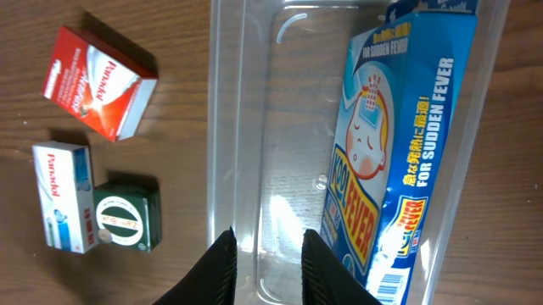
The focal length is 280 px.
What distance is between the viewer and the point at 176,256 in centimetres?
31.0

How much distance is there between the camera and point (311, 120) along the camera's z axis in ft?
0.79

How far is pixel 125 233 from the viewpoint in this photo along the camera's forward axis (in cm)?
28.4

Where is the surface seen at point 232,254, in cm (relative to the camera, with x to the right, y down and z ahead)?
(-1.1, 3.1, 8.2)

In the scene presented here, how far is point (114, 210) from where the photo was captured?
0.28 m

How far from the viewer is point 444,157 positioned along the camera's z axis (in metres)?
0.23

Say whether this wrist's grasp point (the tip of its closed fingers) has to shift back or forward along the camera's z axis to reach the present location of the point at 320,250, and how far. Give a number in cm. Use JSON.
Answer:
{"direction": "back", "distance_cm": 1.8}

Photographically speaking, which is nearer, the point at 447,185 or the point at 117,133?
the point at 447,185

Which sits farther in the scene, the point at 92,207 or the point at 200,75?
the point at 92,207

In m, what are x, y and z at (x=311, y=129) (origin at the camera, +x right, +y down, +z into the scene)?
(0.037, -0.019, 0.242)

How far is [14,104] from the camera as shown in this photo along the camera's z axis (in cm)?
30.6

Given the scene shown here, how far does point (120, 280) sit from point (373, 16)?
1.296 feet

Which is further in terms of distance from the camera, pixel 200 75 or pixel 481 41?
pixel 200 75

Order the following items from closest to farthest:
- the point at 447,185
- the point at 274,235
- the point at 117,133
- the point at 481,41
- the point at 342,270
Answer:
the point at 342,270 → the point at 481,41 → the point at 447,185 → the point at 117,133 → the point at 274,235

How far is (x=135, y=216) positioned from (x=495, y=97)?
1.086 feet

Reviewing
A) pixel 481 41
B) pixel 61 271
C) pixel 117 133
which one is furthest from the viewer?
pixel 61 271

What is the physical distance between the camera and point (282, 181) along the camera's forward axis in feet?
0.85

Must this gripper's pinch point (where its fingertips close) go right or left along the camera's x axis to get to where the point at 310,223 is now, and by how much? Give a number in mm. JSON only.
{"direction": "right", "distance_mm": 40}

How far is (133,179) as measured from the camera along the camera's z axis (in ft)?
0.97

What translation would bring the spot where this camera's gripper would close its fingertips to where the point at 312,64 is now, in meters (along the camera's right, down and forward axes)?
(0.036, -0.107, 0.134)

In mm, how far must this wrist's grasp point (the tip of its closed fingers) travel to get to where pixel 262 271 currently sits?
215

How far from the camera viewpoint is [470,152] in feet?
0.72

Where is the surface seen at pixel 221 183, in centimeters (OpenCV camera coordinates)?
(-4.8, 3.2, 27.5)

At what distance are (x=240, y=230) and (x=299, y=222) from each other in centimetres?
6.3

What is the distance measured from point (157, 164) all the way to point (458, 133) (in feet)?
0.91

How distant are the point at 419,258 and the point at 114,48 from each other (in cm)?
34.8

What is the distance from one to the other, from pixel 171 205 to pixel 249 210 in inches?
3.42
